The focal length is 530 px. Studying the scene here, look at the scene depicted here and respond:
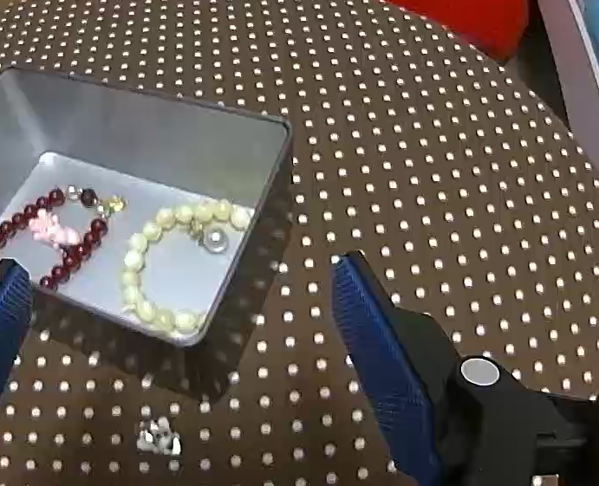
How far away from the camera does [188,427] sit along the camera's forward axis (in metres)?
0.205

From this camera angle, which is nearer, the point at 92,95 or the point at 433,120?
the point at 92,95

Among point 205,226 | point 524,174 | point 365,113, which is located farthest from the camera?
point 365,113

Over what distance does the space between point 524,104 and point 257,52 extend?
0.171m

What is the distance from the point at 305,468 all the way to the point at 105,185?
0.169 meters

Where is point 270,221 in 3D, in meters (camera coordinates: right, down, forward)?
(-0.010, -0.008, 0.197)

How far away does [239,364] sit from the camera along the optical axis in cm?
21.9

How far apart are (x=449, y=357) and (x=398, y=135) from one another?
0.691ft

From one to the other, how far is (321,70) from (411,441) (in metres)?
0.267

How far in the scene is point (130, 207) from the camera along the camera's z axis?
0.837 feet

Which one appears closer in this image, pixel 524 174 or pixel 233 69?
pixel 524 174

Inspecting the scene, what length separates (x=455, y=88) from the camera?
30.5 centimetres

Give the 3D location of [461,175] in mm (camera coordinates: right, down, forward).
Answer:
(86, -32, 272)

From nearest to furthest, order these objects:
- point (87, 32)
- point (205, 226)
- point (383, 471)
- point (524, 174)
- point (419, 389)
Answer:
point (419, 389), point (383, 471), point (205, 226), point (524, 174), point (87, 32)

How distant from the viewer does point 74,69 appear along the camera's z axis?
1.022 feet

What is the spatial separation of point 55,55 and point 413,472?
13.51 inches

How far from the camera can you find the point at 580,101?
2.787 feet

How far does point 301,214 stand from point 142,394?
4.37 inches

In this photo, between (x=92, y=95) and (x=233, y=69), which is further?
(x=233, y=69)

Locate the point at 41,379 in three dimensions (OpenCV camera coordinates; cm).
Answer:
(-10.7, 6.3, 20.9)

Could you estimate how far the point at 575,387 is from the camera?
0.698 feet

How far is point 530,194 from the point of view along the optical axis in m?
0.266

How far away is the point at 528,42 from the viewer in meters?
1.311
